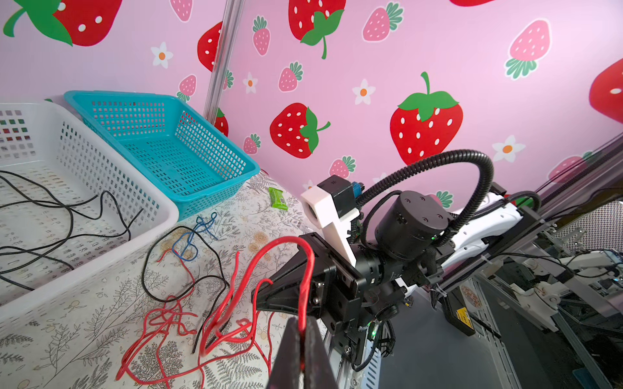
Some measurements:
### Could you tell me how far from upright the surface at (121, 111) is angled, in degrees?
11 deg

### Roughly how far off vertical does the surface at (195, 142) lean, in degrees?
8 deg

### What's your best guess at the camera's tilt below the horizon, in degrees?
30 deg

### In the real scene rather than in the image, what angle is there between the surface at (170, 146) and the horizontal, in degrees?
1 deg

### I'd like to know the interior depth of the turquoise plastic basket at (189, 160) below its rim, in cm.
10.0 cm

